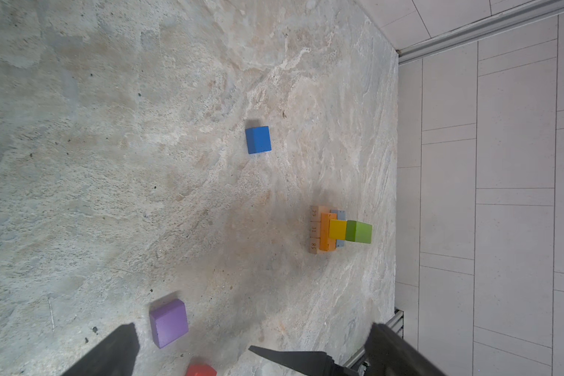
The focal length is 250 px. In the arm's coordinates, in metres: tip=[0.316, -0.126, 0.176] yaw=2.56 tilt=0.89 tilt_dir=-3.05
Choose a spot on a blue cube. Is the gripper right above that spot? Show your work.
Blue cube: pixel (258, 139)
Where the gripper would land: (115, 265)
Error right in the picture ≈ 0.154 m
Error up in the picture ≈ 0.125 m
Picture right, in the arm's axes = (cos(yaw), sin(yaw)) = (cos(2.56), sin(2.56)) = (-0.836, 0.549)
Picture up, in the arm's axes = (-sin(yaw), cos(yaw)) = (-0.549, -0.836)
Move = error right × picture right + error up × picture up = 0.154 × (-0.836, 0.549) + 0.125 × (-0.549, -0.836) = (-0.197, -0.020) m
Goal = tip + move = (0.316, -0.126) + (-0.197, -0.020) = (0.119, -0.146) m
Distance to move = √((-0.197)² + (-0.020)²) = 0.198 m
Lined up (within 0.02 m)? 0.198 ≥ 0.02, so no
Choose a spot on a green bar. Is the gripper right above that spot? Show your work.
Green bar: pixel (359, 231)
Where the gripper would land: (115, 265)
Error right in the picture ≈ 0.321 m
Error up in the picture ≈ 0.009 m
Picture right, in the arm's axes = (cos(yaw), sin(yaw)) = (cos(2.56), sin(2.56)) = (-0.836, 0.549)
Picture up, in the arm's axes = (-sin(yaw), cos(yaw)) = (-0.549, -0.836)
Move = error right × picture right + error up × picture up = 0.321 × (-0.836, 0.549) + 0.009 × (-0.549, -0.836) = (-0.273, 0.169) m
Goal = tip + move = (0.316, -0.126) + (-0.273, 0.169) = (0.043, 0.043) m
Distance to move = √((-0.273)² + 0.169²) = 0.321 m
Lined up (within 0.02 m)? 0.321 ≥ 0.02, so no
